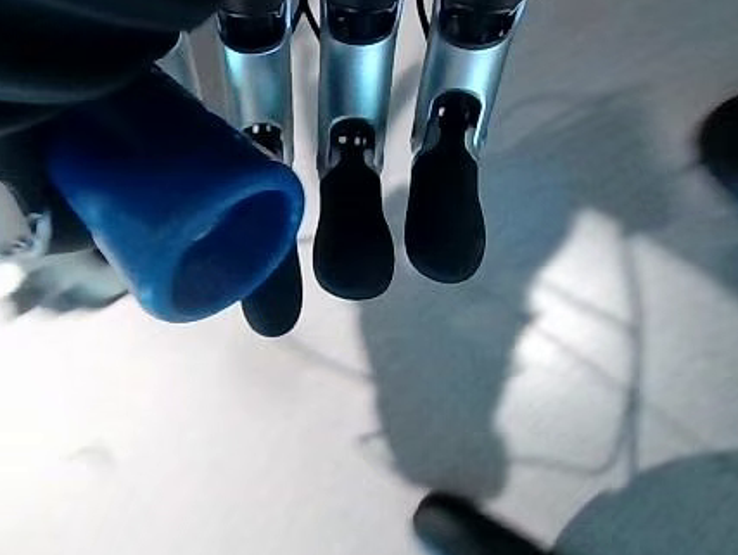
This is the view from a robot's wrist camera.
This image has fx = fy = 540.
Please verify whether the lens is less than 0.22 m from the point at (410, 465). no
Let me know the depth of the point at (464, 320). Use a full sentence. The distance between the lens and the point at (464, 320) is 0.492 m.
Compare the point at (330, 484) with the point at (569, 363): which one is closer to the camera? Use a full sentence. Looking at the point at (330, 484) and the point at (569, 363), what sits nearer the lens is the point at (569, 363).
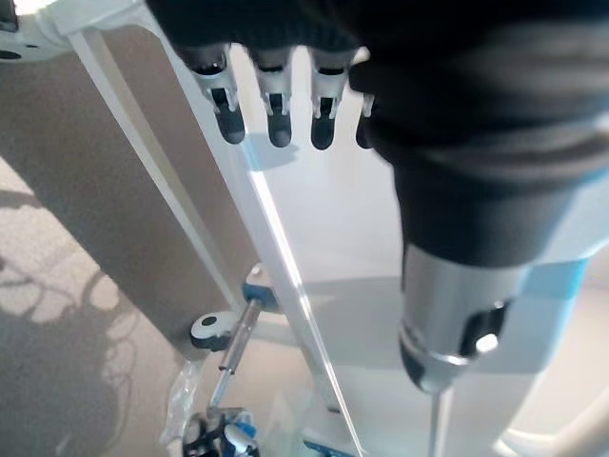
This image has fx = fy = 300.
Please verify whether the lens is less than 0.3 m from the point at (371, 418). no
Let me know the depth of the point at (386, 264). Use a full sentence. The distance between the lens and the point at (386, 264) is 0.216 m.
Compare the point at (262, 217) with the point at (344, 162): which one is closer to the camera? Use a full sentence. Looking at the point at (262, 217) and the point at (344, 162), what sits nearer the lens is the point at (344, 162).
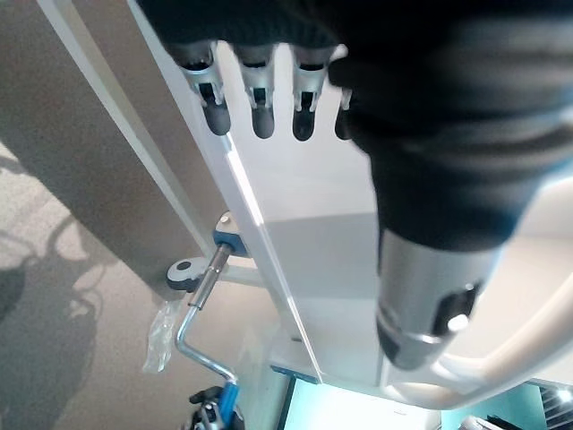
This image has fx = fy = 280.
Please verify whether the lens is less than 0.2 m from the point at (312, 339). no
Let me know the depth of the point at (415, 292). Use a full sentence. The distance between the lens and the point at (415, 292) is 0.081 m.
Compare the point at (9, 226) with the point at (79, 364): which one is closer to the camera? Use a full sentence. Looking at the point at (9, 226) and the point at (79, 364), what sits nearer the lens is the point at (9, 226).
